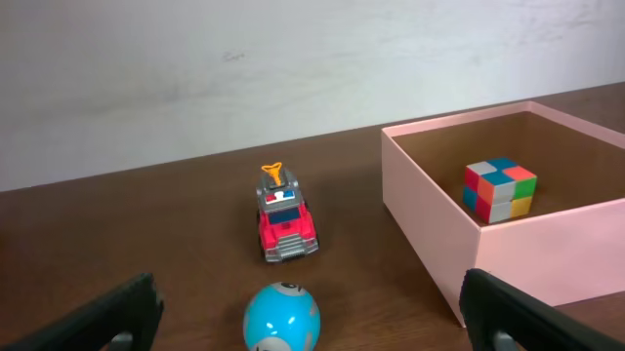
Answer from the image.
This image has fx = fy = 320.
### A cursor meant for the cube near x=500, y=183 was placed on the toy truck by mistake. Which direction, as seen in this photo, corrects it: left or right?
right

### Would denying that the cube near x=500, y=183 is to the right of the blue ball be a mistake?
yes

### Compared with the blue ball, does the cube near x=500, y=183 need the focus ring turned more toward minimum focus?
no

